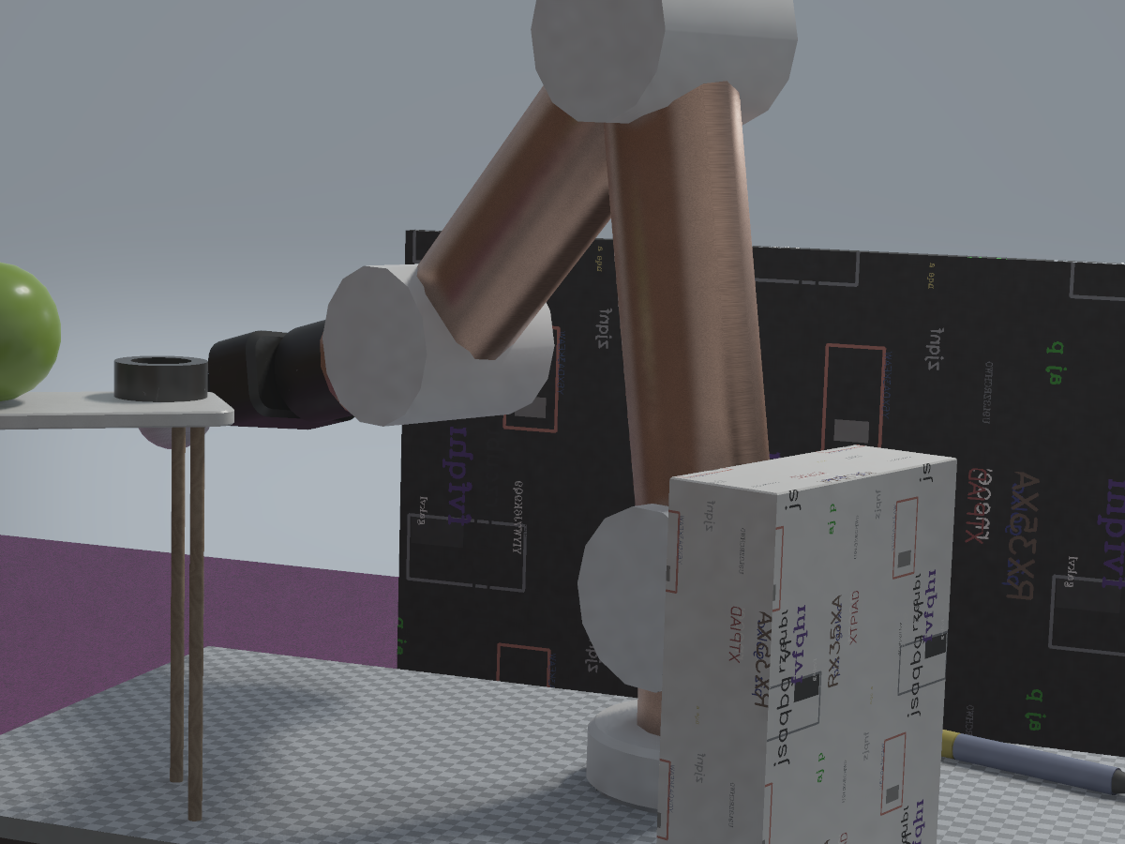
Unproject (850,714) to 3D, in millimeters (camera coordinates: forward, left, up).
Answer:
(1029, -135, -137)

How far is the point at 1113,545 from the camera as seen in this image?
5.393 ft

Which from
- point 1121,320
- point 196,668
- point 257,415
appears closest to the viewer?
point 196,668

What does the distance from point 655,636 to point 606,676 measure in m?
0.629

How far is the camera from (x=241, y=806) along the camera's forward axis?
1170mm

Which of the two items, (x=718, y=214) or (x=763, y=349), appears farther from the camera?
(x=763, y=349)

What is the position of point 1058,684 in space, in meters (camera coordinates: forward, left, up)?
(1.670, -0.378, -0.200)

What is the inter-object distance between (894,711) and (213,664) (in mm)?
569

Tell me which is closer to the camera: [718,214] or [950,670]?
[718,214]

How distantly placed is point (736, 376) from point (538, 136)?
0.604 ft

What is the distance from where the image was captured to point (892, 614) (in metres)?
1.049

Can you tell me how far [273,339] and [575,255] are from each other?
0.853 ft

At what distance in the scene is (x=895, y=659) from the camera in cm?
105.6

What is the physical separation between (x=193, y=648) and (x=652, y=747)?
250 millimetres

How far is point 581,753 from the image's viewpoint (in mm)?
1287

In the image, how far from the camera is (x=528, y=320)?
53.15 inches

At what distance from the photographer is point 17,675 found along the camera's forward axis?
5.068 metres

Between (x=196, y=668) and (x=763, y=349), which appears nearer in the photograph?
(x=196, y=668)

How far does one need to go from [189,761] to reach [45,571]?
17.209ft

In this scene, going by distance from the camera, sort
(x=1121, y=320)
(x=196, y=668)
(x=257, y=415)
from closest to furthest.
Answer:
(x=196, y=668), (x=257, y=415), (x=1121, y=320)

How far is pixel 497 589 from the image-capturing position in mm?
1821

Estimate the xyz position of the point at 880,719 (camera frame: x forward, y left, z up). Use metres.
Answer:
(1.051, -0.153, -0.143)

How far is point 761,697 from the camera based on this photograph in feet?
3.197
